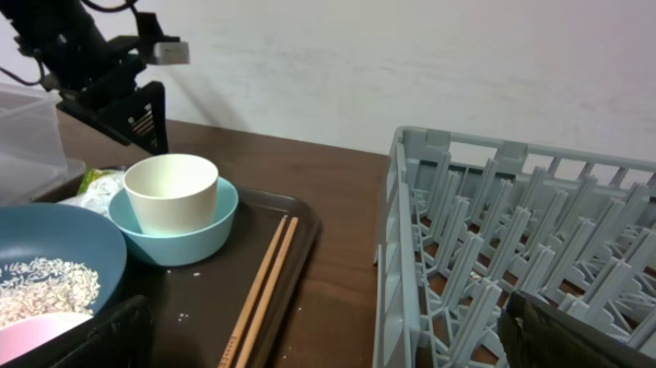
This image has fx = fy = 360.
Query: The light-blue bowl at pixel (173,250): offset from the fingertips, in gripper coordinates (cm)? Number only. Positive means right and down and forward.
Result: [-12.8, 9.7, 18.2]
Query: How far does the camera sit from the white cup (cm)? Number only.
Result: 32.9
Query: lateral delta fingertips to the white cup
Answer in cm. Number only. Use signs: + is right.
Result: -14.2
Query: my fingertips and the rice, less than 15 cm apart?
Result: no
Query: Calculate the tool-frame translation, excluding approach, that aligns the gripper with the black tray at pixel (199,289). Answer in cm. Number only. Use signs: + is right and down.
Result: [-10.8, 13.3]
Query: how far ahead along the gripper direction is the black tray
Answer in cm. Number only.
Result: 17.5
